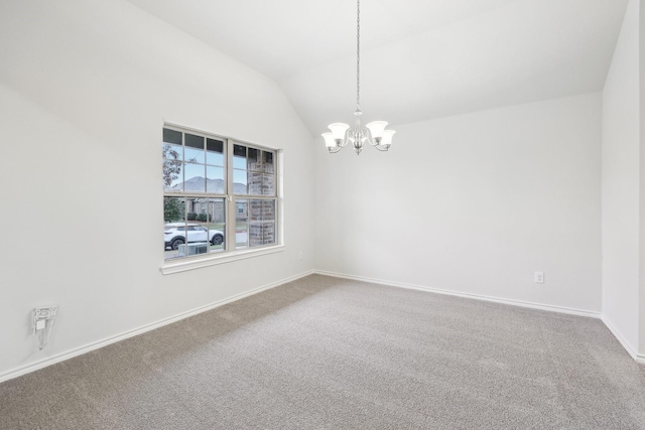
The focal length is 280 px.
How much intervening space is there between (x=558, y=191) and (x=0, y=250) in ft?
16.2

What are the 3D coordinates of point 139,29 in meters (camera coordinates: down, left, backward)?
(-1.66, 1.64, -2.51)

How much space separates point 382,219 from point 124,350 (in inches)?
131

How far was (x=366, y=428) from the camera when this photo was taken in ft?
4.88

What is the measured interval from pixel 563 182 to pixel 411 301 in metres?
2.13

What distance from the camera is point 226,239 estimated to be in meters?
3.53

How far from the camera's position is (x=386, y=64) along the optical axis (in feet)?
10.6

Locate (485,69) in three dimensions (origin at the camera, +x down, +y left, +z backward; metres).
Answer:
(-1.55, -1.73, -2.99)

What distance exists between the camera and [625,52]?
7.57 feet

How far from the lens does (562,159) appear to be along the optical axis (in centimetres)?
306

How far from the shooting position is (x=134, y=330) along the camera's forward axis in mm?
2543

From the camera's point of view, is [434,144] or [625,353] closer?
[625,353]

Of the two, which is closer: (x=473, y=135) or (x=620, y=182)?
(x=620, y=182)

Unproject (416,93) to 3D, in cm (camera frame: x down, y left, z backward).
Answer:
(-151, -116, -346)

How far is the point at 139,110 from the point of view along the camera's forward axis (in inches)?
101

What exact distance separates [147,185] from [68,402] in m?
1.70

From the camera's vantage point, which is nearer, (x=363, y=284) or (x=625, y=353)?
(x=625, y=353)

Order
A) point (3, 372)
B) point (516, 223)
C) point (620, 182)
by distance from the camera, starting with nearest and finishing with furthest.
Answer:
point (3, 372) < point (620, 182) < point (516, 223)

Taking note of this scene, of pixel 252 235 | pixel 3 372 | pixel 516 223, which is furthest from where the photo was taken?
pixel 252 235

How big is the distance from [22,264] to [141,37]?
2083 mm

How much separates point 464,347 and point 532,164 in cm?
225

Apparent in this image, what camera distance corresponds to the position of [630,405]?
1639 millimetres

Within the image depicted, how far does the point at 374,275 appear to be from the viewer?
4.32 metres
